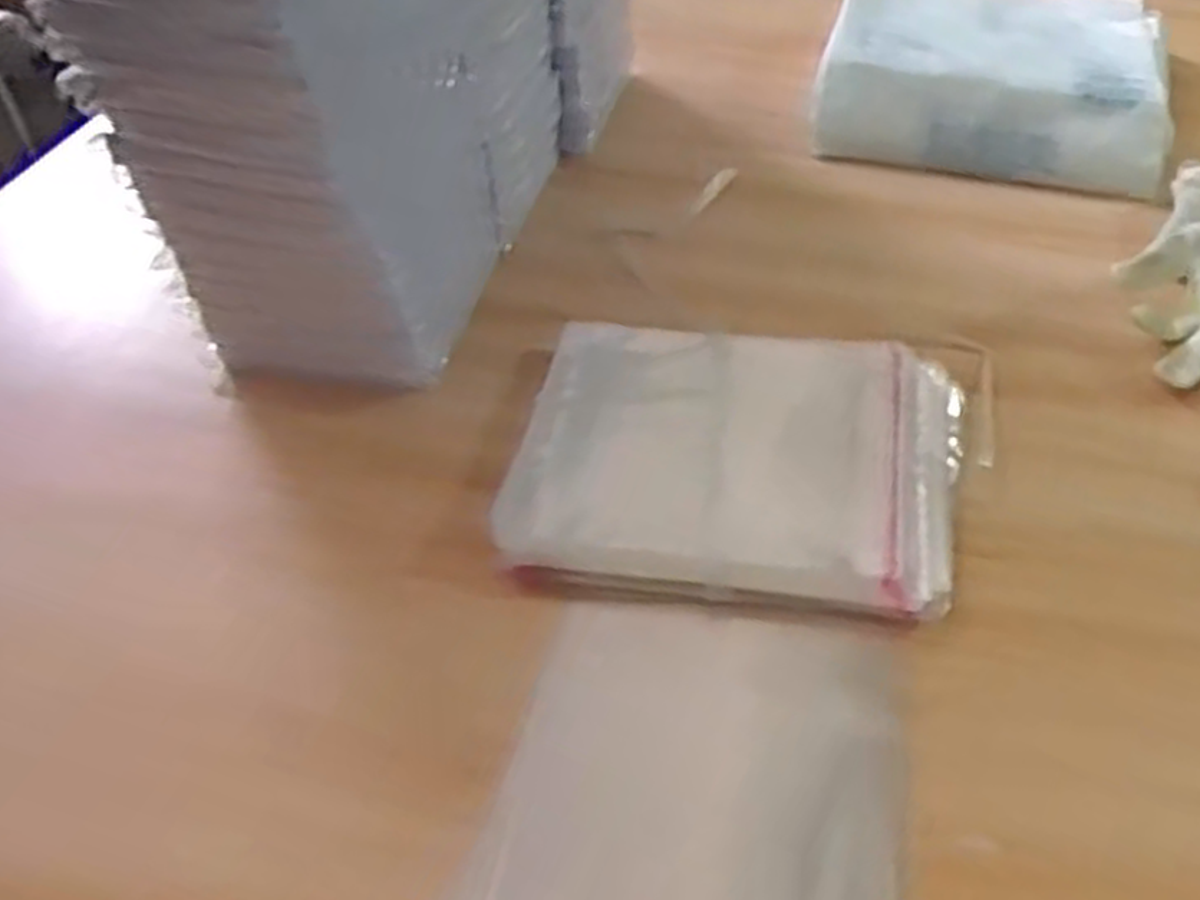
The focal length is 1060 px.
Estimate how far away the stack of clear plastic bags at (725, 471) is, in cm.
65.1
